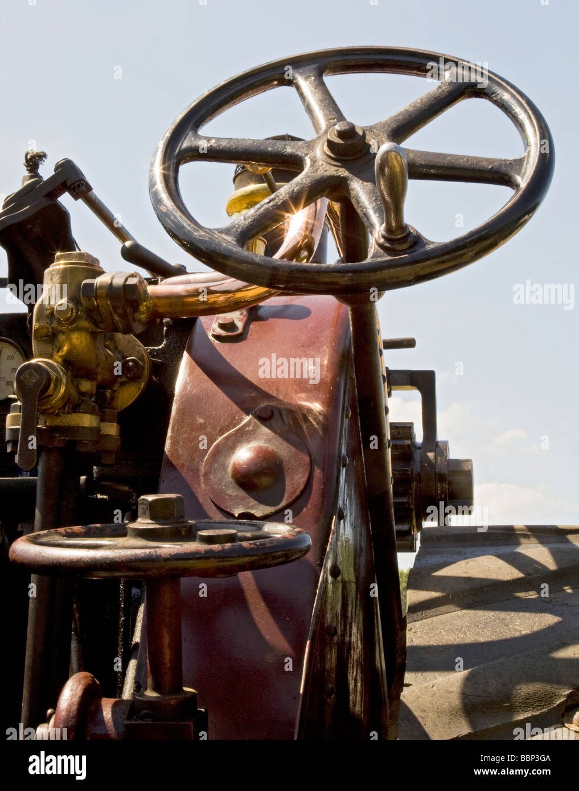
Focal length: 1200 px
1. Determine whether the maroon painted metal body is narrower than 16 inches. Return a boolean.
true
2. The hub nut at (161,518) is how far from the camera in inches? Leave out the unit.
36.8
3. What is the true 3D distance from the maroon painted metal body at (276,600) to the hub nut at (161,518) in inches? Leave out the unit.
10.3
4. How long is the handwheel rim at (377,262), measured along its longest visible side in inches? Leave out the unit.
14.2
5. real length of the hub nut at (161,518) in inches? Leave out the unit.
2.0
